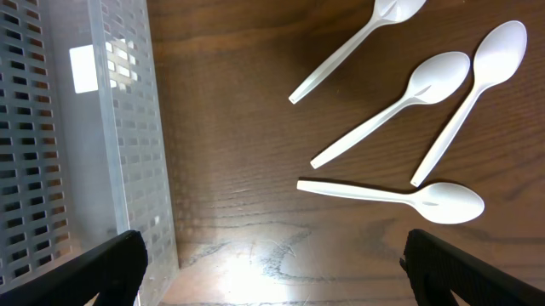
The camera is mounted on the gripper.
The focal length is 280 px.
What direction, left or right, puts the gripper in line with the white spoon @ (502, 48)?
right
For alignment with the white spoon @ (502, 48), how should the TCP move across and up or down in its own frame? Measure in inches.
right 7.9 inches / up 2.2 inches
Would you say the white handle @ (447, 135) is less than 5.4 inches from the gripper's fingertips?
no
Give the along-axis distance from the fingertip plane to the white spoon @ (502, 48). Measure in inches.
7.2 inches
